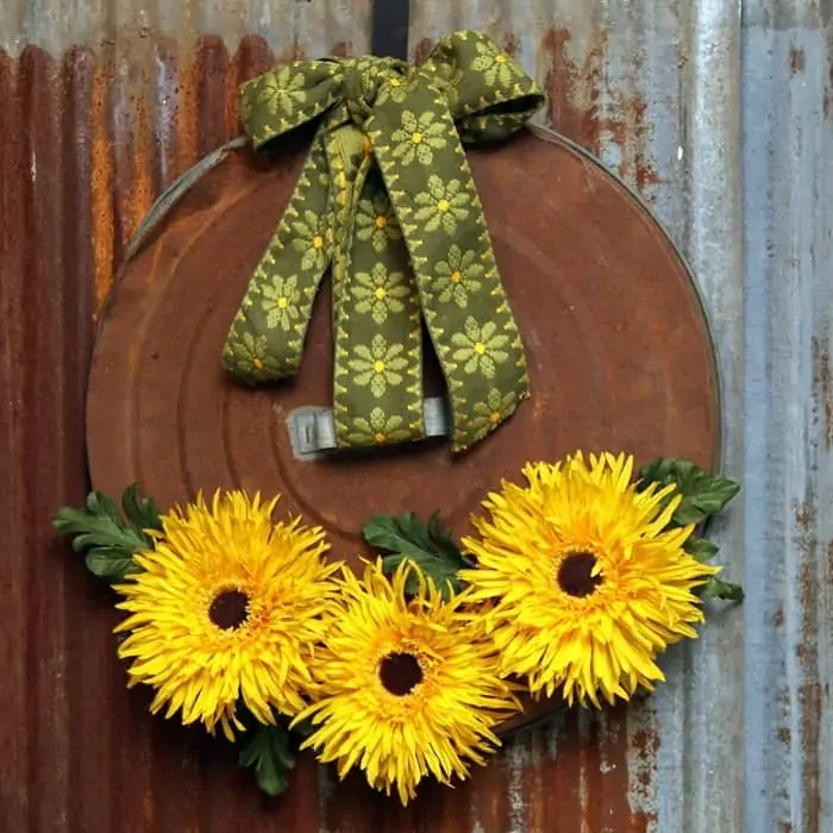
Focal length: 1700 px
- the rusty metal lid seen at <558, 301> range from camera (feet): 5
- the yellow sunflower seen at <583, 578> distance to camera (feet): 4
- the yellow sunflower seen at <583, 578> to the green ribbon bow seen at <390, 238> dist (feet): 1
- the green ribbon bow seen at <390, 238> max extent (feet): 1
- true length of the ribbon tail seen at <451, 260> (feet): 1
